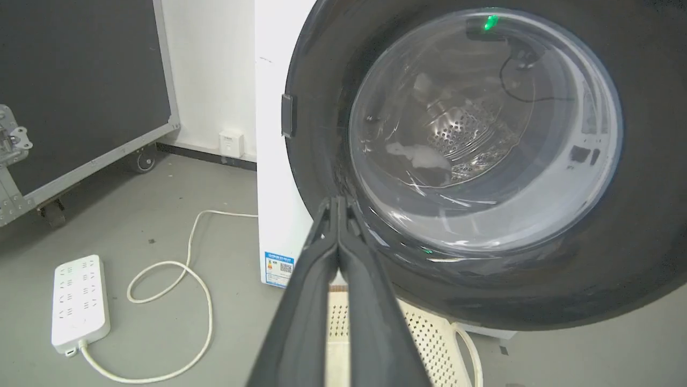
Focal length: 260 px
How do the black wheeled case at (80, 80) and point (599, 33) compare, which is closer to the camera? Point (599, 33).
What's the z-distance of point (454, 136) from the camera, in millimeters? About 419 mm.
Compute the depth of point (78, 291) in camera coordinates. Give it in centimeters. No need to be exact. About 56 cm.
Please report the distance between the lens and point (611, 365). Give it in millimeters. About 586 mm.
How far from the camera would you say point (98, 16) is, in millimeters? About 662 mm.
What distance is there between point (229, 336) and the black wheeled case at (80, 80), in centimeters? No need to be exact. About 76 cm.
